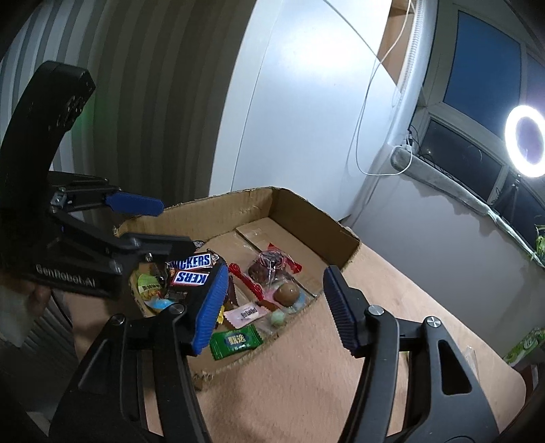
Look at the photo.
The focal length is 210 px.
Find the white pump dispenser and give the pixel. no white pump dispenser in this image
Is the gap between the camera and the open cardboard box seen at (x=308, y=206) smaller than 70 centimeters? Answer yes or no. yes
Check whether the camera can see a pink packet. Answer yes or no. yes
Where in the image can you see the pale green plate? not in the image
